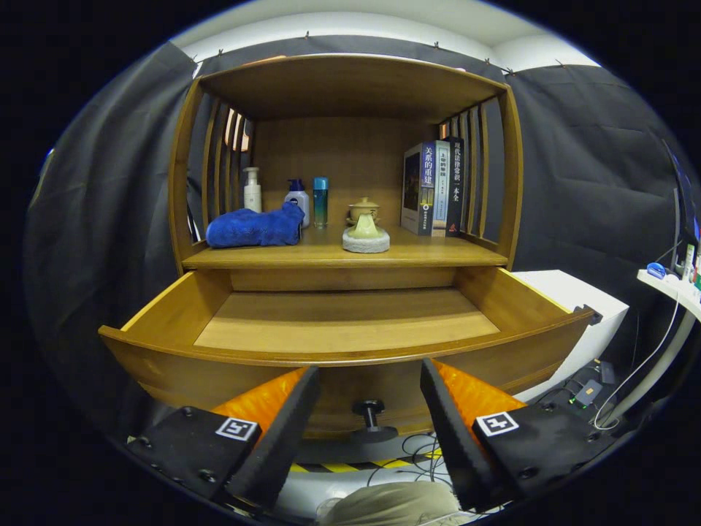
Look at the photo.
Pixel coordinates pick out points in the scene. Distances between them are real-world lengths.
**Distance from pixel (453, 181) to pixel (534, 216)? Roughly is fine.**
32 in.

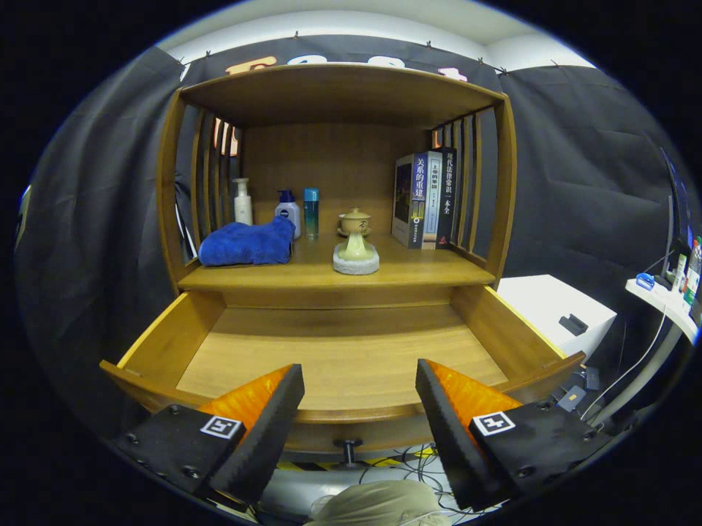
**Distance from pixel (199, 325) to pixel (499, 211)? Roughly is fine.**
22 in.

